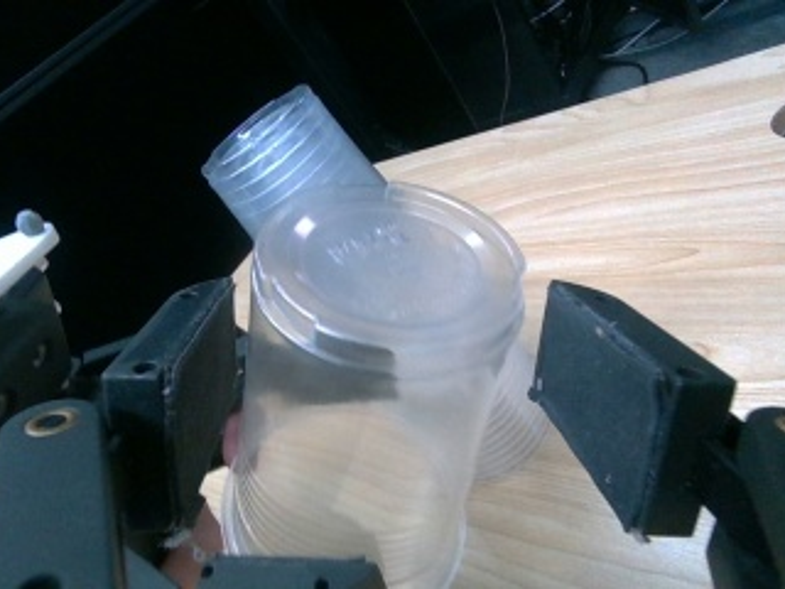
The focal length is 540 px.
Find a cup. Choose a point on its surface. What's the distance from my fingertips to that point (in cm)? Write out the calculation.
Where the fingertips would meet: at (377, 324), depth ≈ 11.2 cm
Cup: at (376, 261), depth ≈ 9.9 cm
Ahead = object depth - fingertip depth = 9.9 - 11.2 = -1.3 cm
Right of the fingertips ≈ -0.1 cm
Down from the fingertips ≈ -1.3 cm
Distance = √(ahead² + right² + down²) = √((-1.3)² + (-0.1)² + (-1.3)²) = 1.8 cm
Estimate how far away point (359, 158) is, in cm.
19.2
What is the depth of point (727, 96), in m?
0.34
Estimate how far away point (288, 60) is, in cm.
141.3
